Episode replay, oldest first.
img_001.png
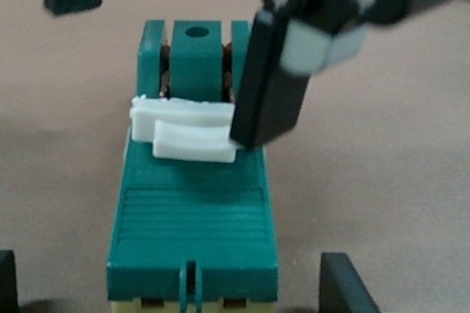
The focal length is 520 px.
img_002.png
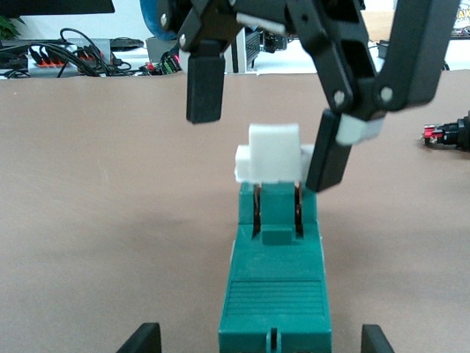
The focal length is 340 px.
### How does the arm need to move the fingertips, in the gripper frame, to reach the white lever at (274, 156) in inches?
0.2 inches right, then 3.6 inches up, then 0.8 inches forward

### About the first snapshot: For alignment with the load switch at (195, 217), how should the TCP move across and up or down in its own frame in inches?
0.3 inches right, then 1.2 inches up

